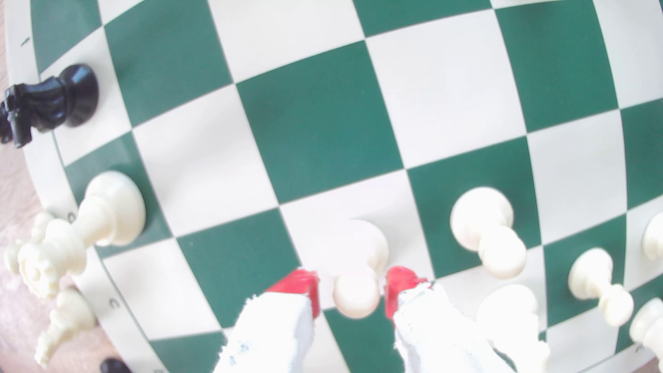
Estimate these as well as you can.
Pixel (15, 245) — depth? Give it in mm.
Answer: Looks like 103 mm.
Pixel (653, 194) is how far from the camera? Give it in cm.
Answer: The camera is 11.5 cm from pixel (653, 194).
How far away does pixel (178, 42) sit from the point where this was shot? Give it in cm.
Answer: Approximately 10.4 cm.
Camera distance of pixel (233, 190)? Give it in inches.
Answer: It's 4.7 in away.
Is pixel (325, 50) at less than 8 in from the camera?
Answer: Yes
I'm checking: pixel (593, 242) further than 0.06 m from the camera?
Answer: Yes
